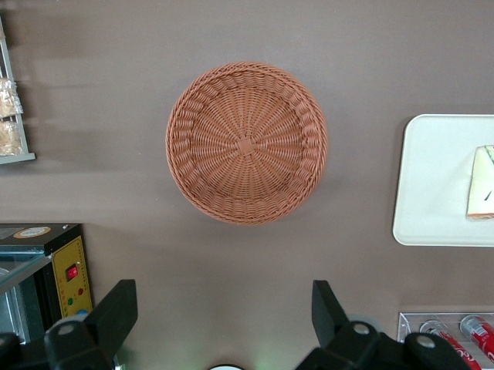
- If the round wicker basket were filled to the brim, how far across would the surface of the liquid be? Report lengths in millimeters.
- 275 millimetres
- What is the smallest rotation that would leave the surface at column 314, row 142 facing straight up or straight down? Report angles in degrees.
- 61 degrees
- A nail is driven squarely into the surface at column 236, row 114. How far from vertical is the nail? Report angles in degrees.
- 2 degrees
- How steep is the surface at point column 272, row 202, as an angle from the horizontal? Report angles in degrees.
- 52 degrees
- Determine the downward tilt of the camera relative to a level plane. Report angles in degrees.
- 77 degrees
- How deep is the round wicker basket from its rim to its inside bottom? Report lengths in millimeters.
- 52 millimetres
